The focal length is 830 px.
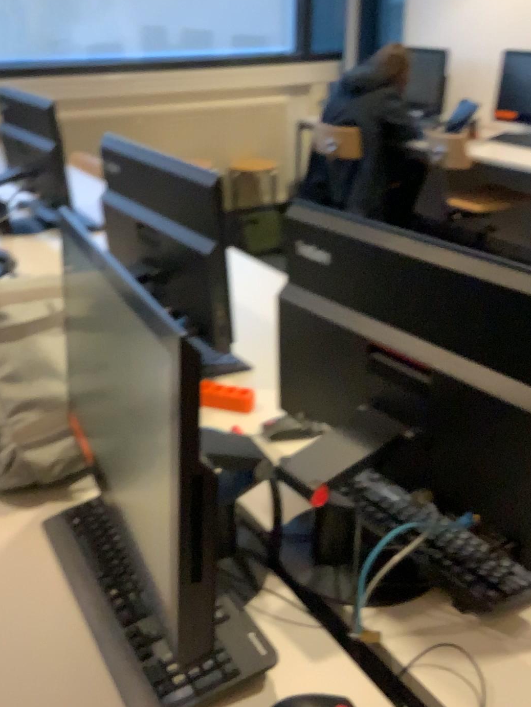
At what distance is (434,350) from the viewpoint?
1125mm

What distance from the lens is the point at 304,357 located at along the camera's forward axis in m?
1.35

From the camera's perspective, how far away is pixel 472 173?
4478 millimetres

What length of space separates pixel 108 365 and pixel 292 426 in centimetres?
55

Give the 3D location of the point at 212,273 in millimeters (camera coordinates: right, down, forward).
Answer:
(-110, -165, 1691)

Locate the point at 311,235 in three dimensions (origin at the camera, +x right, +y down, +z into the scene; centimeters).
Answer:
(7, -18, 127)

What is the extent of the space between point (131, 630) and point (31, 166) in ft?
6.99

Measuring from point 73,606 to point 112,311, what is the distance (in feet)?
1.42

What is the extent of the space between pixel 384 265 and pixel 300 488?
34cm

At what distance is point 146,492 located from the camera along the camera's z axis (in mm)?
938

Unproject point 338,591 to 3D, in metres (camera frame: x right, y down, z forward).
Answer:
(0.10, 0.32, 1.14)

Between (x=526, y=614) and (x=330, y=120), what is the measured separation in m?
4.04

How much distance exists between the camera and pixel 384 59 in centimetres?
474

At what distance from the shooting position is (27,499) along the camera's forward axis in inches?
54.0

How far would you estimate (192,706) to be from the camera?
966 millimetres

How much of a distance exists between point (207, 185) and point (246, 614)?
0.86 meters

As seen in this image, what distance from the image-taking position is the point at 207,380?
5.26 ft

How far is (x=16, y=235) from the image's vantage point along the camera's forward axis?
9.03 ft
